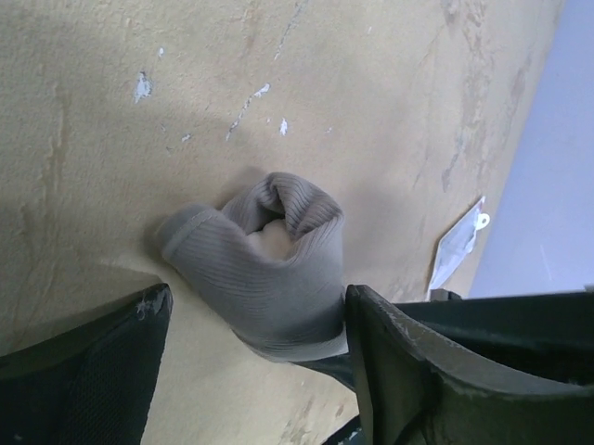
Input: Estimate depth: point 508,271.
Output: Approx. 70.2 centimeters
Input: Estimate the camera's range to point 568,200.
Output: Approx. 66.0 centimeters
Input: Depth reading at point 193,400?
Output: Approx. 18.1 centimeters
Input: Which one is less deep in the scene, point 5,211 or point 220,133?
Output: Point 5,211
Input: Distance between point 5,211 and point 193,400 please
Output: Approx. 12.1 centimeters
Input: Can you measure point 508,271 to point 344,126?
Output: Approx. 60.8 centimeters
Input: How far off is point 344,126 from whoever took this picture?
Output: Approx. 21.8 centimeters
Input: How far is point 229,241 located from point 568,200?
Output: Approx. 70.6 centimeters
